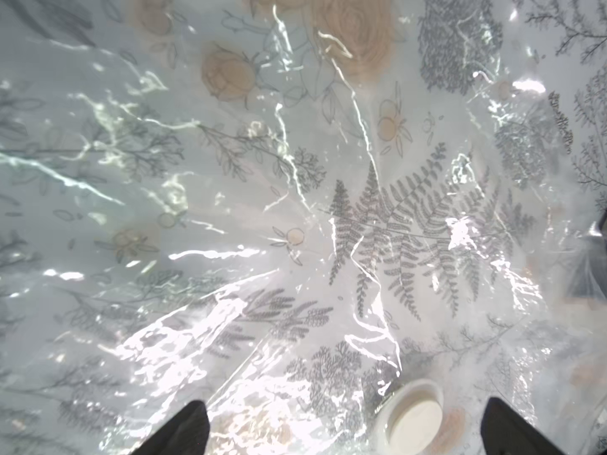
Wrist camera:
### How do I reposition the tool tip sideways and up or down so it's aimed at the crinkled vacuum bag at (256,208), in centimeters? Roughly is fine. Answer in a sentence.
In the wrist camera view, aligning the jaws with the crinkled vacuum bag at (256,208) takes a move of 4 centimetres left and 5 centimetres up.

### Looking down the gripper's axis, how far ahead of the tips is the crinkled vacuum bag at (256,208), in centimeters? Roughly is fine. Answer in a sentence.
Moving straight along its axis, the tool tip reaches the level of the crinkled vacuum bag at (256,208) after 6 centimetres.

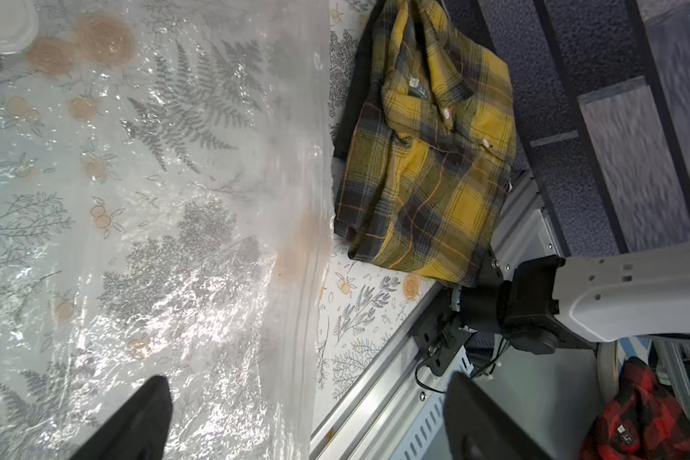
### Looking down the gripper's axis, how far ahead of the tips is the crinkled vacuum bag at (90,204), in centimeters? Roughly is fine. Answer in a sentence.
Moving straight along its axis, the tool tip reaches the level of the crinkled vacuum bag at (90,204) after 16 centimetres.

